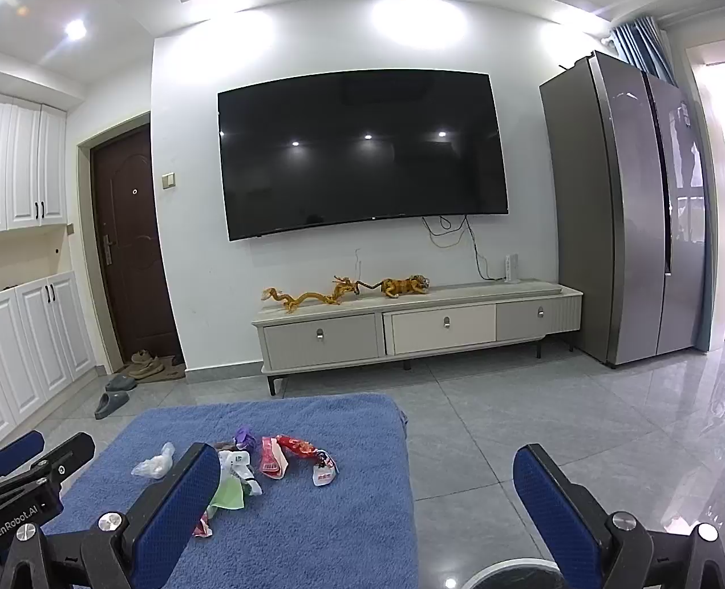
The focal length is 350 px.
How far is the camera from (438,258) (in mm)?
1999

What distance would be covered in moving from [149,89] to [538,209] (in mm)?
2919

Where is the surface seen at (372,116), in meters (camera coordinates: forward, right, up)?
(1.757, 0.050, 0.988)

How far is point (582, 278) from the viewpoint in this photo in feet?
5.900

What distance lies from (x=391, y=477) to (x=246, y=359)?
69.86 inches

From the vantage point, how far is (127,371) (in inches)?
89.95

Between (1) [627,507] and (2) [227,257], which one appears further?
(2) [227,257]

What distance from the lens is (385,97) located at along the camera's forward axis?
1.741 meters

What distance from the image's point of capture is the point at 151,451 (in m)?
0.524

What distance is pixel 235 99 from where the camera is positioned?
1677mm

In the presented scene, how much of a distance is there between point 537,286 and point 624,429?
3.377 ft

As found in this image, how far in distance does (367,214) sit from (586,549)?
188.0cm

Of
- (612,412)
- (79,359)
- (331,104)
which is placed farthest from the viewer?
(79,359)

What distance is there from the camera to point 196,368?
6.673 feet

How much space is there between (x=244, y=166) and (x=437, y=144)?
1.055 metres

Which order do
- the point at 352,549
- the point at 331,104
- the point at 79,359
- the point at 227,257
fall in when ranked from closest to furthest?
1. the point at 352,549
2. the point at 331,104
3. the point at 227,257
4. the point at 79,359

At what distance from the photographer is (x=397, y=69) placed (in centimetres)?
171.2

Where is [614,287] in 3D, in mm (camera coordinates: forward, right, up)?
(1521, 1329, 90)

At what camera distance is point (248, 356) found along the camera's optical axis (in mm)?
2030

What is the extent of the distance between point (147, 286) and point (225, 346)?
111.8cm

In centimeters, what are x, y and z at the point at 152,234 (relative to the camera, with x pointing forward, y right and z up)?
(243.0, -166.6, 53.9)

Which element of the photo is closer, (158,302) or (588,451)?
(588,451)

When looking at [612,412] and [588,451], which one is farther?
[612,412]
